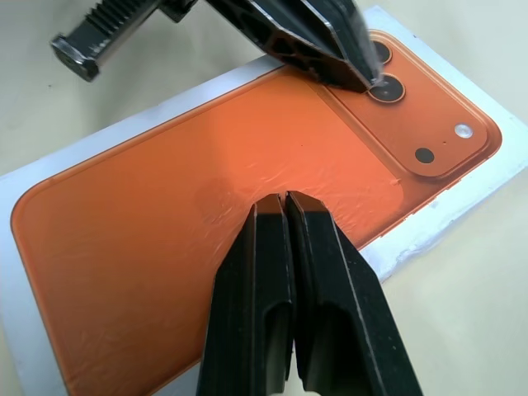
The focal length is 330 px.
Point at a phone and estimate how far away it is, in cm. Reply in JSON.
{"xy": [124, 237], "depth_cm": 9.5}
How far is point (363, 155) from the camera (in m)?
0.112
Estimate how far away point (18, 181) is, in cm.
10.2
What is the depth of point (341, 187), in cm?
10.6
